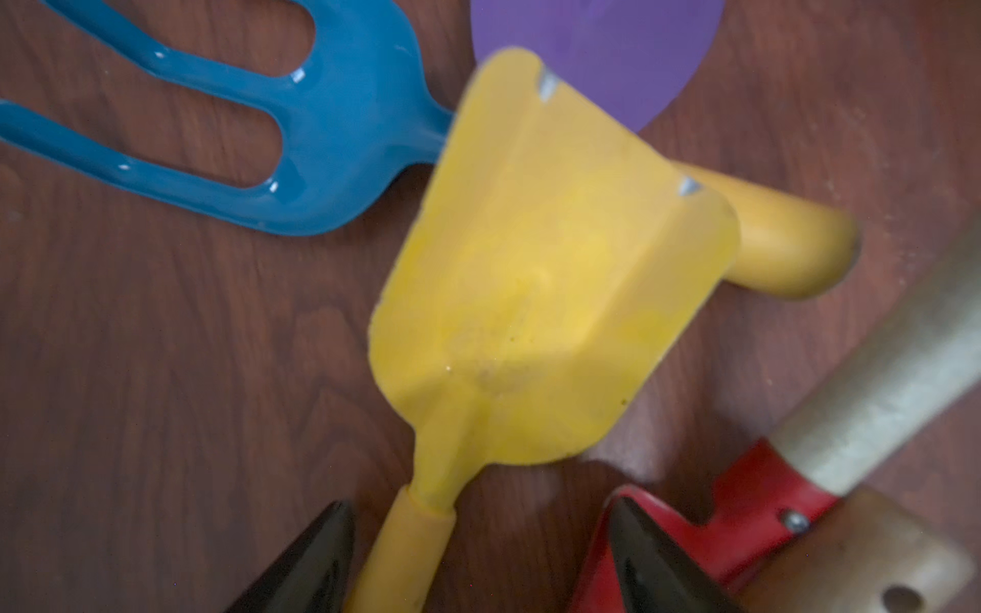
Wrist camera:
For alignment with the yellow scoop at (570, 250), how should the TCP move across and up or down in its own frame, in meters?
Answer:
0.019 m right, 0.067 m up
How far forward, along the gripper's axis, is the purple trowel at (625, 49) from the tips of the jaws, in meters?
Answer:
approx. 0.053 m
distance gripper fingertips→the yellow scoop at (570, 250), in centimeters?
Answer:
approx. 7.0 cm
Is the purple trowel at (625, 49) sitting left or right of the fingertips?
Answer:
right
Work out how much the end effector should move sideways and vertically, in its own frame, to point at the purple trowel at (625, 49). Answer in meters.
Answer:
0.039 m right, 0.106 m up
